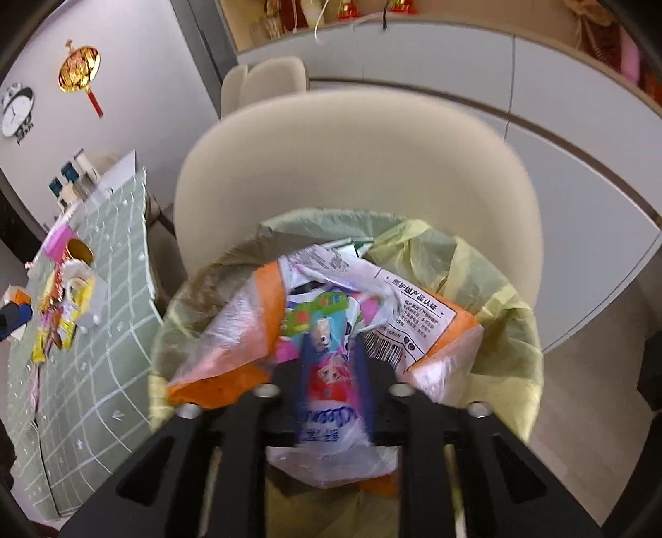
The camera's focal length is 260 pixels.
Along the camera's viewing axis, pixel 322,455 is 0.086 meters out.
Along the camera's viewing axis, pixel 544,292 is 0.534 meters out.
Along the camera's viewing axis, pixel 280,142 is 0.186 meters out.
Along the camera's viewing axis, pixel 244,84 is 0.658 meters out.
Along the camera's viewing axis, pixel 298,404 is 0.074 meters out.
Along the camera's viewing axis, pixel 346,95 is 0.161 meters out.
